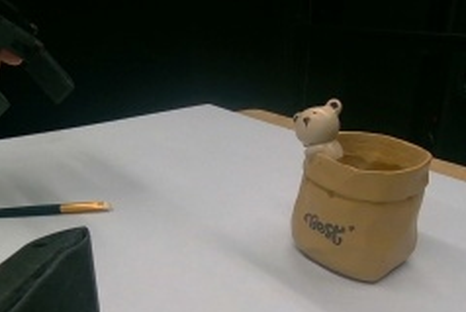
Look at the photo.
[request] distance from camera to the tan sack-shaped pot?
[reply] 25.0 cm
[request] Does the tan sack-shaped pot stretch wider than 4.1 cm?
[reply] Yes
